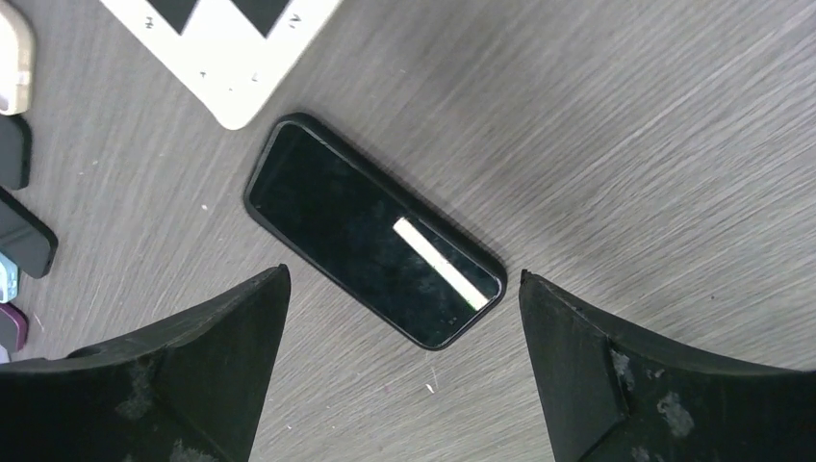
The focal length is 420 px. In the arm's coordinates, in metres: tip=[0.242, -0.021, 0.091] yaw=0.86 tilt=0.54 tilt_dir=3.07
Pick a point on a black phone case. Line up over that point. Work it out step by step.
Black phone case: pixel (432, 217)
Spot straight below the gripper: (456, 201)
Gap right in the image ~ -0.011 m
Gap up in the image ~ -0.007 m
Image right, in the arm's axes = (cos(yaw), sin(yaw)) = (cos(0.86), sin(0.86)) = (0.652, 0.758)
Image up, in the arm's axes = (-sin(yaw), cos(yaw)) = (-0.758, 0.652)
Move = gap right * image right + gap up * image up = -0.011 * (0.652, 0.758) + (-0.007) * (-0.758, 0.652) = (-0.002, -0.013) m
Goal = tip + move = (0.242, -0.021) + (-0.002, -0.013) = (0.240, -0.034) m
Distance to move = sqrt((-0.002)**2 + (-0.013)**2) = 0.013 m
Lined up before the move (within 0.02 m)? 0.013 < 0.02, so yes
